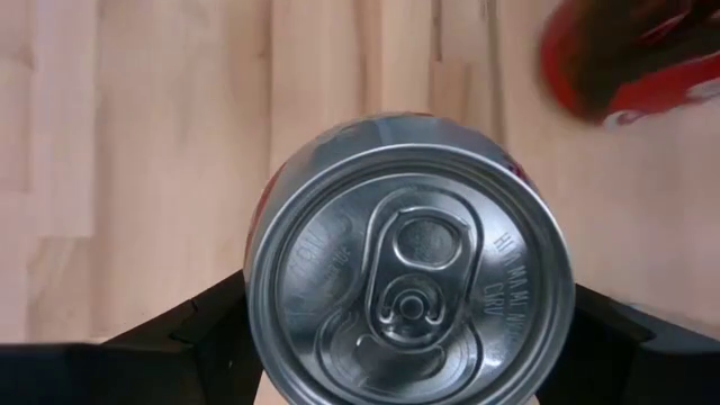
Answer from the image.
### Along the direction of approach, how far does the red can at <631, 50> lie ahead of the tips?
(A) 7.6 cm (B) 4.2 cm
B

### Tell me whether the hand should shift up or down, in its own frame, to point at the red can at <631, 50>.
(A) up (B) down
A

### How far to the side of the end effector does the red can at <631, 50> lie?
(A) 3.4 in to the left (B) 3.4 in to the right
B

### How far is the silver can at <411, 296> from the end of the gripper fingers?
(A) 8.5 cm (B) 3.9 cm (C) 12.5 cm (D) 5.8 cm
B

